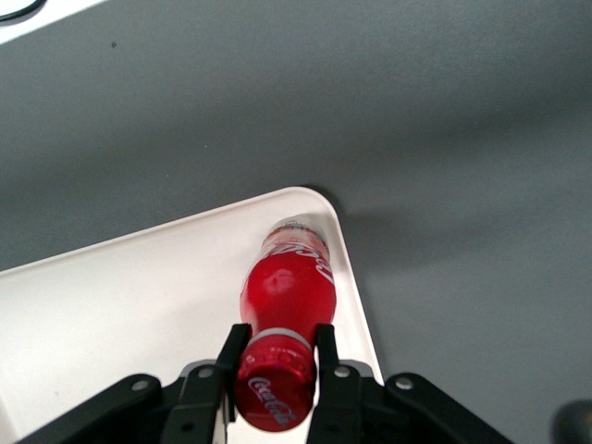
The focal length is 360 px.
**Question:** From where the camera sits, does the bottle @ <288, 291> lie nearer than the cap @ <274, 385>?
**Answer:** No.

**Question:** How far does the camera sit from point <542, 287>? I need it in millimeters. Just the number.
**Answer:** 293

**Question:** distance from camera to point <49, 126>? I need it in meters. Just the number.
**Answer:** 0.292

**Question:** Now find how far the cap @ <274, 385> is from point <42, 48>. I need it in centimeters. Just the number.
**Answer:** 32.0

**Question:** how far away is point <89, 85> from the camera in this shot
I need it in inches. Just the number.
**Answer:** 11.2

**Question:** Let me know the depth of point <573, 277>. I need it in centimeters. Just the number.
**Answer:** 29.0

